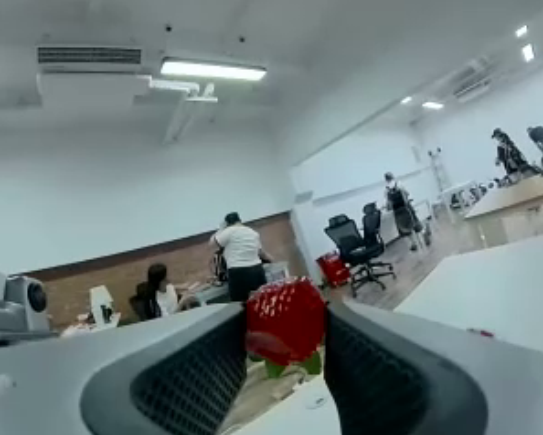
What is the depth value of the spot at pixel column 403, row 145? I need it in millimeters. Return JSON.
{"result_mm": 6362}
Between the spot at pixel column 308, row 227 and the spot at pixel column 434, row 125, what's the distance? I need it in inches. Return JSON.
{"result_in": 170.3}
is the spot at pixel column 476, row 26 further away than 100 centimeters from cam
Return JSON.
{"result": true}
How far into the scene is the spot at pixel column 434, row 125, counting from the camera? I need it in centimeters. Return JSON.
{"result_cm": 582.2}
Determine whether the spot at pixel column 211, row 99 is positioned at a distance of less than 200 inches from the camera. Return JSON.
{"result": true}
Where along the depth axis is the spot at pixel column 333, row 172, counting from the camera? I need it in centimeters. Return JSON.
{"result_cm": 521.6}
